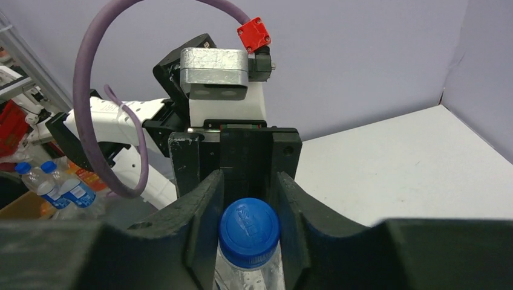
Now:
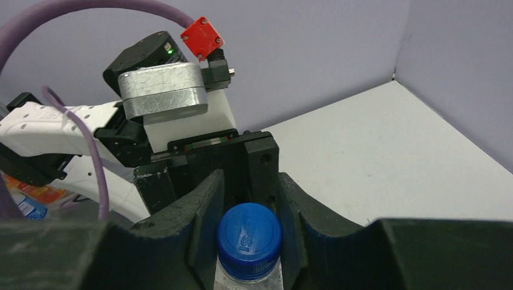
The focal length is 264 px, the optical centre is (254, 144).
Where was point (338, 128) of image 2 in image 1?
[374, 149]
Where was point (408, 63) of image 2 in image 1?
[457, 87]
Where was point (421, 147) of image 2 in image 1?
[466, 177]
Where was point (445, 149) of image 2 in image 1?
[495, 182]
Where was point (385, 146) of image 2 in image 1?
[424, 172]
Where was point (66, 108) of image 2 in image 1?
[121, 102]
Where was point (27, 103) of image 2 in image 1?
[92, 97]
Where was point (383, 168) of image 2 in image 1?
[420, 194]
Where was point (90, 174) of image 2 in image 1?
[134, 165]
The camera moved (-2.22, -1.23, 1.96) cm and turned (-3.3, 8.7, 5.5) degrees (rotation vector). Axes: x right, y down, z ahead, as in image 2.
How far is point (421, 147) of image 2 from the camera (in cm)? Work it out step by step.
Match in image 1: (466, 177)
Lens distortion: small
Corrected for the turn = (466, 177) rotated by (3.3, -8.7, -5.5) degrees = (408, 143)
Disparity in x = 408 - 421 = -13 px
Pixels from centre = 408 - 254 = 154 px
Depth = (focal length × move right - pixels from centre × move ahead) / disparity = (264 × (-2.22) - 154 × 1.96) / (-13) = (-586.08 - 301.84) / (-13) = -887.92 / (-13) = 68.3 cm
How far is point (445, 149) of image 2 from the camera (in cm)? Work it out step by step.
Match in image 1: (495, 182)
Lens distortion: small
Corrected for the turn = (495, 182) rotated by (3.3, -8.7, -5.5) degrees = (431, 144)
Disparity in x = 431 - 445 = -14 px
Pixels from centre = 431 - 254 = 177 px
Depth = (focal length × move right - pixels from centre × move ahead) / disparity = (264 × (-2.22) - 177 × 1.96) / (-14) = (-586.08 - 346.92) / (-14) = -933 / (-14) = 66.6 cm
